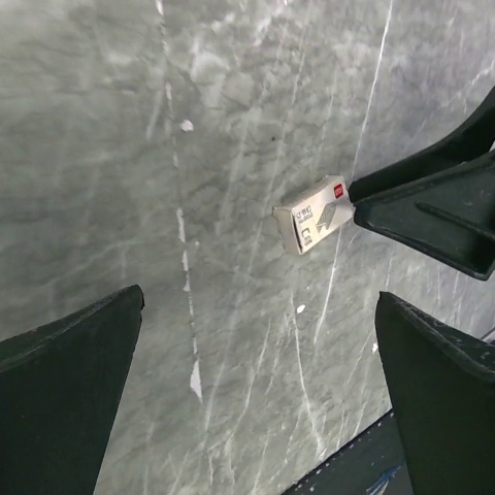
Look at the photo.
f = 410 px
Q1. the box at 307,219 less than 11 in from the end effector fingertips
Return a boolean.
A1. True

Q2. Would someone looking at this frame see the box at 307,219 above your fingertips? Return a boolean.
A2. True

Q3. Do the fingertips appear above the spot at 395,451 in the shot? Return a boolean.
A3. True

